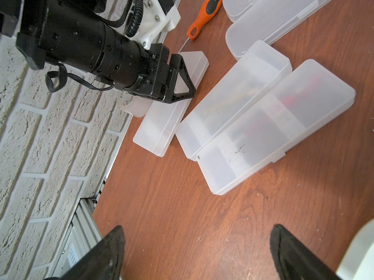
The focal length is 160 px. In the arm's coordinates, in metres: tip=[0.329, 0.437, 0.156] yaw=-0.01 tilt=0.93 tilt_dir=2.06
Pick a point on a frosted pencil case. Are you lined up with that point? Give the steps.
Frosted pencil case: pixel (162, 125)
Where the gripper would land, going straight down: (261, 216)
Gap right in the image ≈ -0.161 m
Gap up in the image ≈ 0.147 m
Image right, in the arm's axes = (cos(yaw), sin(yaw)) = (cos(-0.01), sin(-0.01)) = (1.000, -0.010)
Image up, in the arm's axes = (-sin(yaw), cos(yaw)) = (0.010, 1.000)
Move = gap right · image right + gap up · image up = -0.161 · (1.000, -0.010) + 0.147 · (0.010, 1.000) = (-0.160, 0.149) m
Goal = tip + move = (0.329, 0.437) + (-0.160, 0.149) = (0.169, 0.586) m
Distance to move = √((-0.160)² + 0.149²) = 0.219 m
Lined up (within 0.02 m)? 0.219 ≥ 0.02, so no
